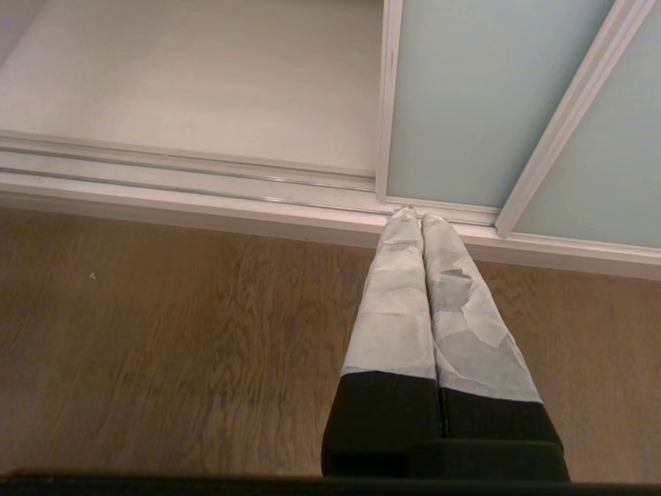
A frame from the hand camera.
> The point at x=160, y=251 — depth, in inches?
Looks like 31.0 inches.
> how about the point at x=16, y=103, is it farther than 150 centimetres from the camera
No
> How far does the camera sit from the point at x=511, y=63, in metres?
It's 0.454 metres away.
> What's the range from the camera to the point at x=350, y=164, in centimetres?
Depth: 75.5 centimetres.
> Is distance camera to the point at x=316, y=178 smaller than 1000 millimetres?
Yes
